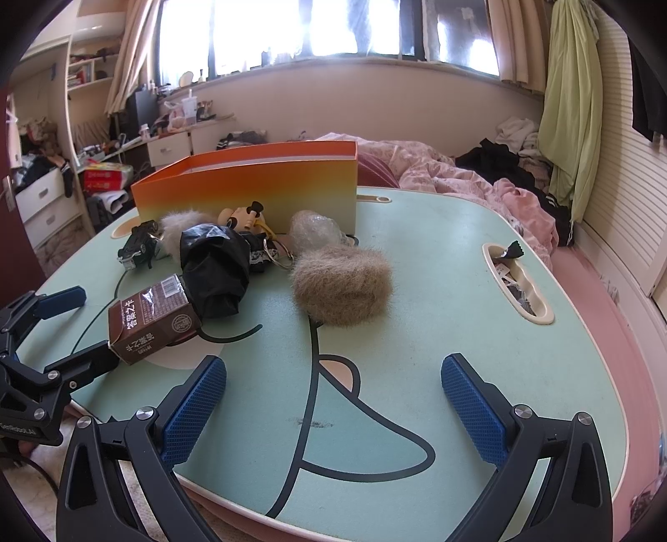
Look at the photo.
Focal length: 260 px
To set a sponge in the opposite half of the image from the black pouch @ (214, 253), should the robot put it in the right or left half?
right
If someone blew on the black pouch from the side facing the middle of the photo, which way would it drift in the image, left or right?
left
